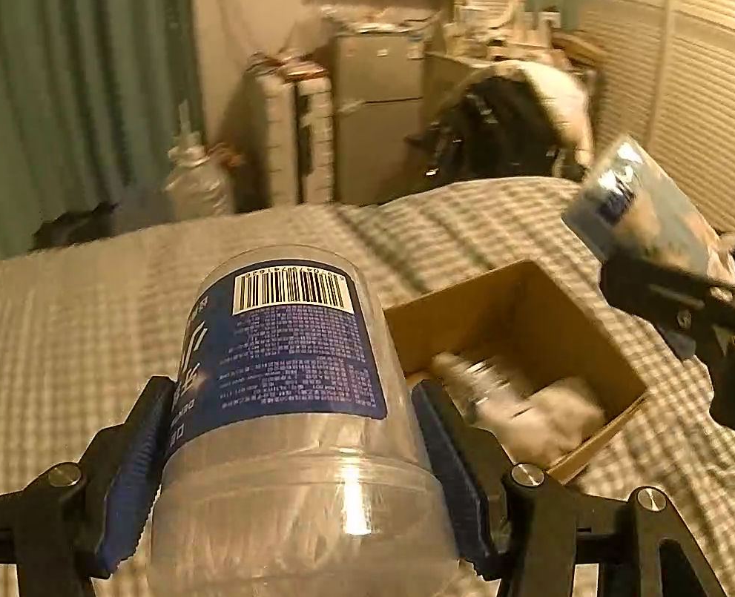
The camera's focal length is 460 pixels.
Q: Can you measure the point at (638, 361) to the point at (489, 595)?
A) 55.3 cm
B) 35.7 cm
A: B
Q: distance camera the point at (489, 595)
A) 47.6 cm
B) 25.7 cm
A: B
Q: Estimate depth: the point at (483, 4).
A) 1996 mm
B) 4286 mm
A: A
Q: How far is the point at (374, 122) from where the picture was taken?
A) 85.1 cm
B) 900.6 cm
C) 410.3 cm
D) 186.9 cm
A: D
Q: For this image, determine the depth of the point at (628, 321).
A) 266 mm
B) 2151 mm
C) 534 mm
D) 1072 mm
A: C
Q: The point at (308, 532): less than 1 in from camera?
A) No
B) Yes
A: A
